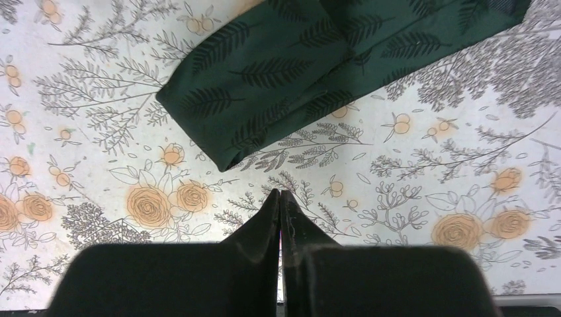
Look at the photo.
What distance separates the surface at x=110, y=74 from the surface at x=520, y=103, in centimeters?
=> ~29.8 centimeters
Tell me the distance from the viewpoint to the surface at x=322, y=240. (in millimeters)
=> ~83 millimeters
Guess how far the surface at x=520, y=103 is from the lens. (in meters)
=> ~0.199 meters
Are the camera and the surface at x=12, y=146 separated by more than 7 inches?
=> Yep
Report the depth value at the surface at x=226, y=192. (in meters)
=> ~0.238 meters
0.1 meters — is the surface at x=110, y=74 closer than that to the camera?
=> Nope
